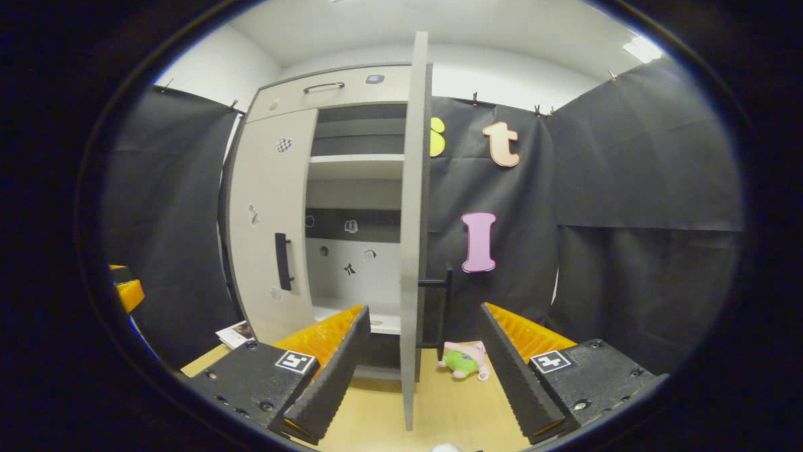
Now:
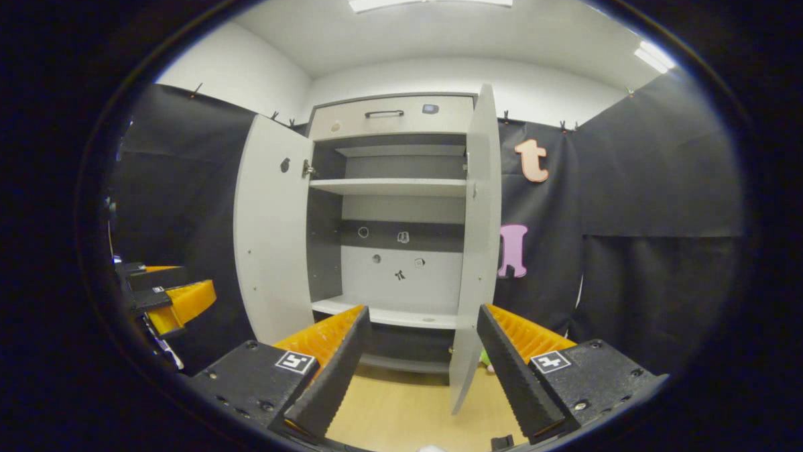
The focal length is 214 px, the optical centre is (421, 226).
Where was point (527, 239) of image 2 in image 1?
[496, 229]
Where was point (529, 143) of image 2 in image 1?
[499, 125]
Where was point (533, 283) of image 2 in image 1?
[502, 277]
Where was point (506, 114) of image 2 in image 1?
[475, 96]
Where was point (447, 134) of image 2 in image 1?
[388, 104]
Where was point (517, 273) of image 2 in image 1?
[485, 267]
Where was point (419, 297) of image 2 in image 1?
[371, 294]
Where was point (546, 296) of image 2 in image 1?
[518, 291]
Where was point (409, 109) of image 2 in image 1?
[352, 81]
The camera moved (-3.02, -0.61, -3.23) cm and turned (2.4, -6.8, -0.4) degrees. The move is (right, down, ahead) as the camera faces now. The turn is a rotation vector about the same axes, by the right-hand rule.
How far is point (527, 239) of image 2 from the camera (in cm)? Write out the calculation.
Same point in image 1: (496, 229)
Lens distortion: too large to triangulate
Estimated depth ≈ 33.5 cm
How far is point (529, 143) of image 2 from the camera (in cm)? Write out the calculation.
Same point in image 1: (499, 125)
Lens distortion: too large to triangulate
Estimated depth ≈ 34.8 cm
